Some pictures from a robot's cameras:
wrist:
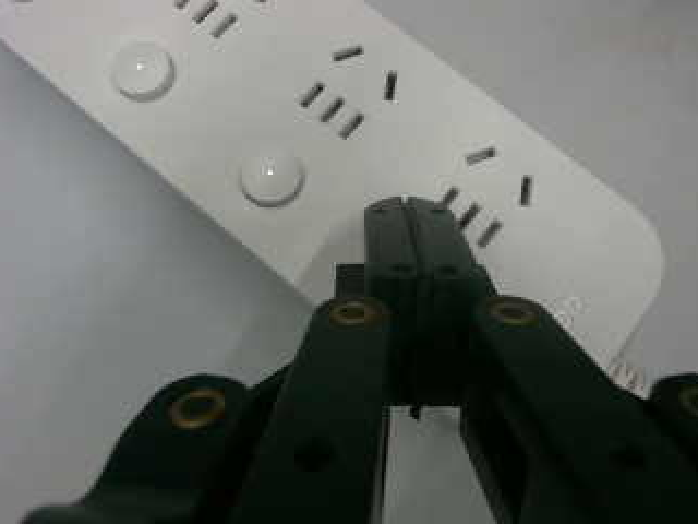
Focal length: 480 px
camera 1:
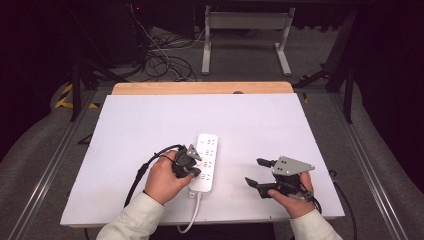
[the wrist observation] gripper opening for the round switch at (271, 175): 1.4cm
